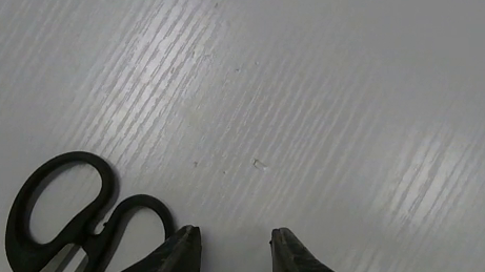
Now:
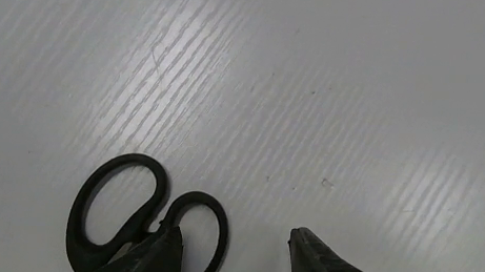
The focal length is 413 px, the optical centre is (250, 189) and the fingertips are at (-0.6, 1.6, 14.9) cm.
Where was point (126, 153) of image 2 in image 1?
[73, 151]
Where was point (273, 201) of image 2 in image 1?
[203, 186]
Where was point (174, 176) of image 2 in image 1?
[120, 176]
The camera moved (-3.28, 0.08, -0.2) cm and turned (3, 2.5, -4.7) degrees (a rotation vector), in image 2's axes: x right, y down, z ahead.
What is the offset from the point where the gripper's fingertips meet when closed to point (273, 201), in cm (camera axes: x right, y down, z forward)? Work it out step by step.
Match in image 1: (203, 186)
Lens distortion: small
Without the rotation = (203, 186) rotated by (-3, -2.5, 4.7) degrees = (184, 203)
Disparity in x = 184 - 273 = -89 px
Pixels from centre = 184 - 250 = -66 px
Depth = (focal length · move right - pixels from centre · move ahead) / disparity = (413 · (-3.28) - (-66) · (-0.2)) / (-89) = (-1354.64 - 13.2) / (-89) = -1367.84 / (-89) = 15.4 cm
Right of the camera = (x - centre x) · depth / focal length = (273 - 250) · 15.4 / 413 = 0.9 cm
Down from the camera = (y - centre y) · depth / focal length = (201 - 189) · 15.4 / 413 = 0.4 cm
From the fingertips = (right, down, depth) - fingertips = (0.9, 0.4, 15.4) - (-0.6, 1.6, 14.9) = (1.5, -1.2, 0.5) cm
Between the fingers? maybe
